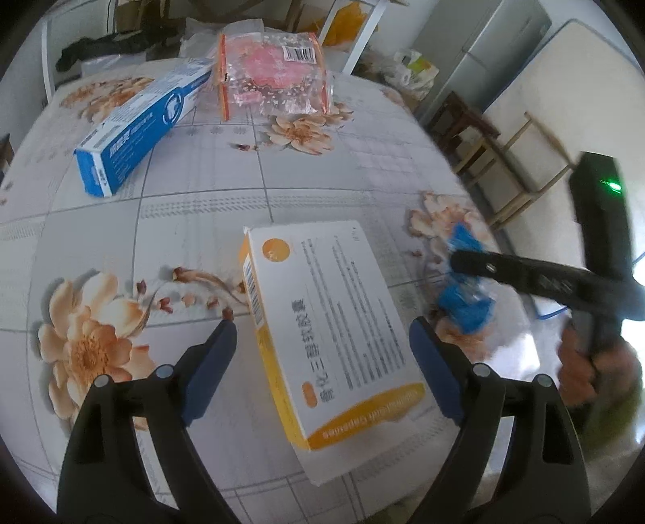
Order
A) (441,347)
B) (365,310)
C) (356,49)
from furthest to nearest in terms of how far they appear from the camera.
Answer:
1. (356,49)
2. (365,310)
3. (441,347)

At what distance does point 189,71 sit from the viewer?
17.4 cm

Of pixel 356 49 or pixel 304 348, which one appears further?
pixel 356 49

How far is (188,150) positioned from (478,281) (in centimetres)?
27.0

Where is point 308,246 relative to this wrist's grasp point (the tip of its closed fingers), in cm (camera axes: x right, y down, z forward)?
(-0.8, -4.0, 0.3)

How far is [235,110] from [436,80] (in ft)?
5.87

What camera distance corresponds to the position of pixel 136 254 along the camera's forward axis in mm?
125

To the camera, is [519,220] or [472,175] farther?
[472,175]

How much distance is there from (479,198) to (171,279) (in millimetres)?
1751

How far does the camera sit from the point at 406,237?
8.49 inches

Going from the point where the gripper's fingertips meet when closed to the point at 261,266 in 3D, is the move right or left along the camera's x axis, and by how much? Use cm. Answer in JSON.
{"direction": "left", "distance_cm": 3.1}

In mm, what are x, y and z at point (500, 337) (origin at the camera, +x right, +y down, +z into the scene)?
(183, 84, 199)

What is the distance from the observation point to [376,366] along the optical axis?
112 mm

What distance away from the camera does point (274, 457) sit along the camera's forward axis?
0.320 ft

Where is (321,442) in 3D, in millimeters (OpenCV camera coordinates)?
(-1, 82, 87)

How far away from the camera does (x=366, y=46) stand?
50.59 inches

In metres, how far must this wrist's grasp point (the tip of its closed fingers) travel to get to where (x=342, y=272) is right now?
0.03

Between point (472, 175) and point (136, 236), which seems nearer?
point (136, 236)

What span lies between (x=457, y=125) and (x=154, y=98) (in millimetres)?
1482

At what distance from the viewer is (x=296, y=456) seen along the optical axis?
10.2 cm

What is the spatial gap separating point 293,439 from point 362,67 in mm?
1747

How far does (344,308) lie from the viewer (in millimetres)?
122

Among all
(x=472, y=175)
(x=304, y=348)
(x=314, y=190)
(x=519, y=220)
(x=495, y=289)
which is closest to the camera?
(x=304, y=348)

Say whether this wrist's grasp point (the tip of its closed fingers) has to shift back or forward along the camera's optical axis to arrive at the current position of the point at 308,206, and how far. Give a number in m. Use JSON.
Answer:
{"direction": "forward", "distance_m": 0.062}

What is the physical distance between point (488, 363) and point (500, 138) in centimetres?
175.8

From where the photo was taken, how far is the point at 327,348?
10.9 cm

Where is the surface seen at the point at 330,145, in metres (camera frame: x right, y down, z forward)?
(0.007, -0.119, 0.248)
